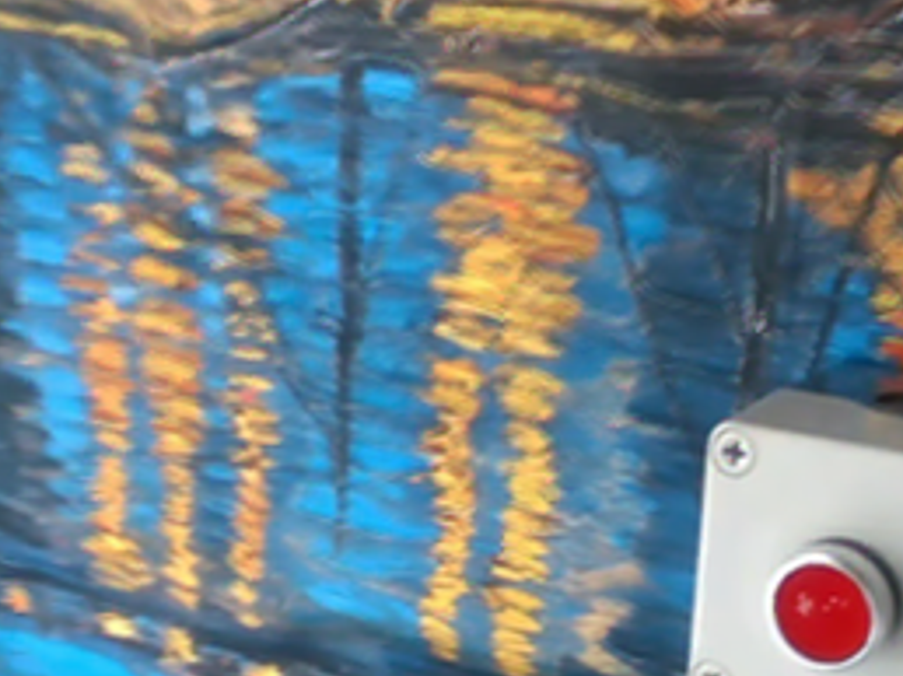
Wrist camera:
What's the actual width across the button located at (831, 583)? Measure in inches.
around 1.1 inches
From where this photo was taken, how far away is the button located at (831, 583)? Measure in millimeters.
around 361 millimeters
